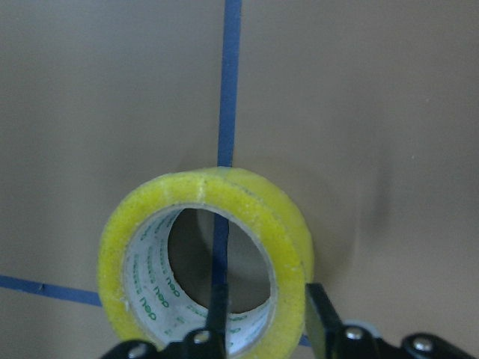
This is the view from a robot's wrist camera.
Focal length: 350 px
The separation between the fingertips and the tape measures 0.071 m.
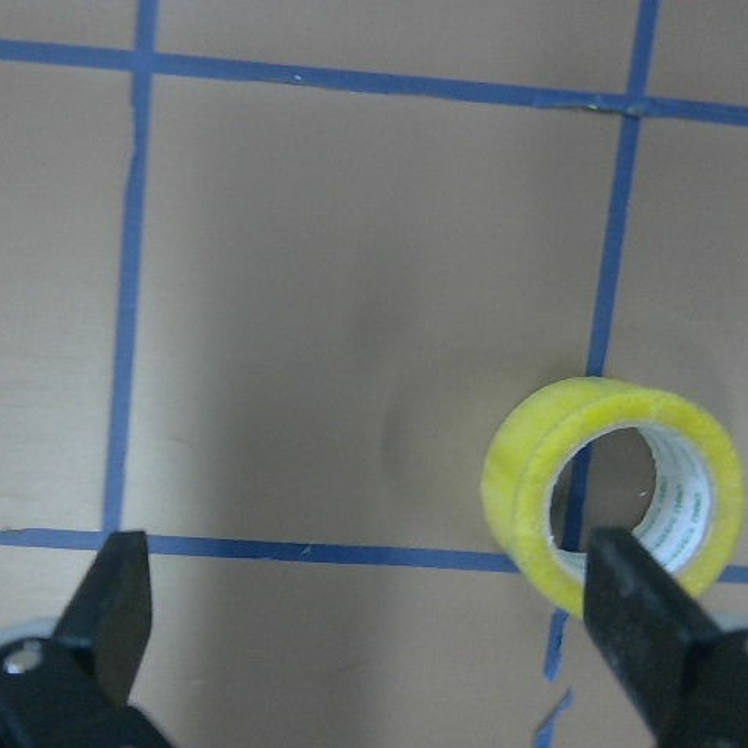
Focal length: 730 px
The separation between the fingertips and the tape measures 0.255 m.
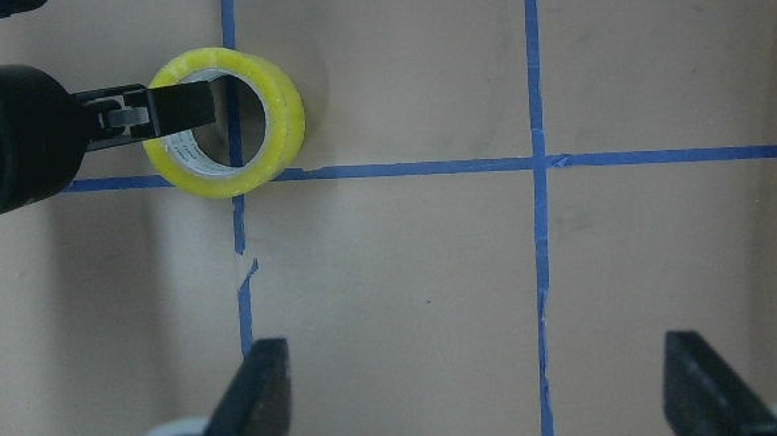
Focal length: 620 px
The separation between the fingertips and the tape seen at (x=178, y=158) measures 0.351 m.
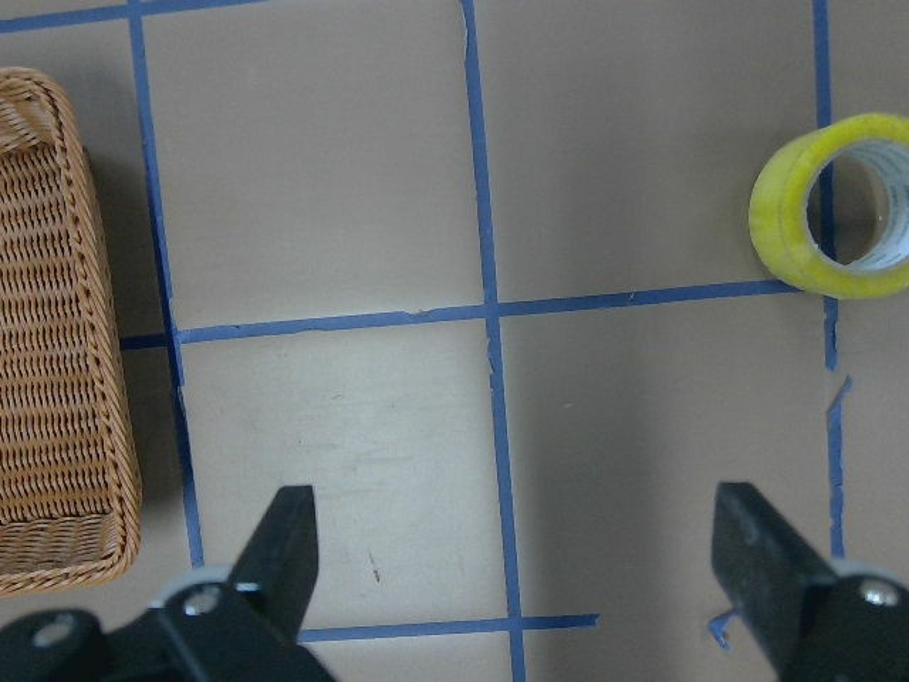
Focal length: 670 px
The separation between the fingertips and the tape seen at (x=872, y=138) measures 0.382 m.
